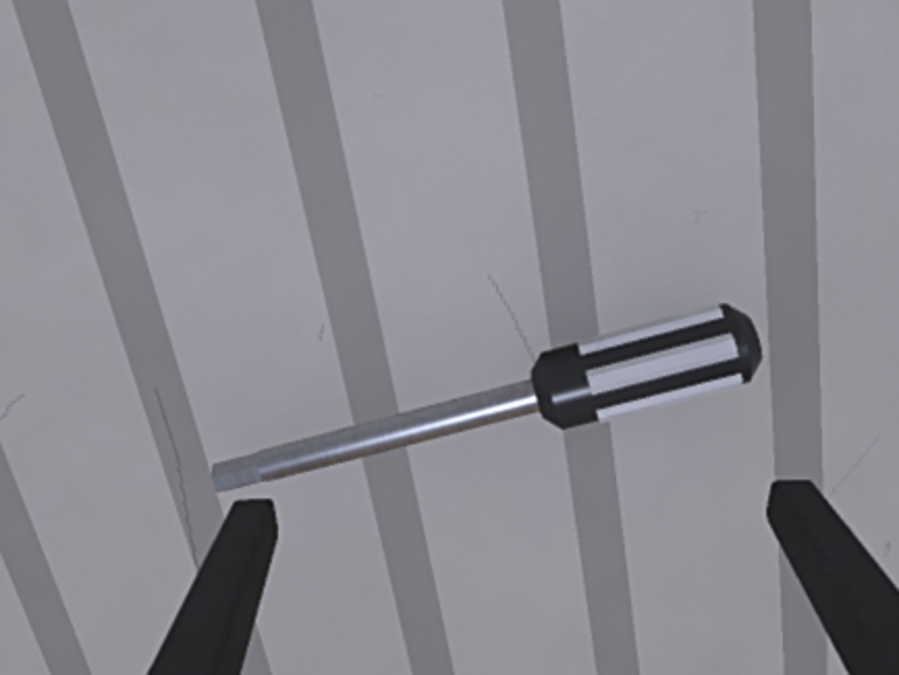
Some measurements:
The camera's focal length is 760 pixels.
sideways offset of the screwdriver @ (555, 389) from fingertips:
0.6 centimetres to the right.
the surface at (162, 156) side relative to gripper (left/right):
Left.
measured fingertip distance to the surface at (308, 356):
5.1 centimetres.
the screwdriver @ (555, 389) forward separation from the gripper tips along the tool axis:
0.7 centimetres.
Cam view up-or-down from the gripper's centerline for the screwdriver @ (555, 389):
Up.
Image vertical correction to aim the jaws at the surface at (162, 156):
Up.
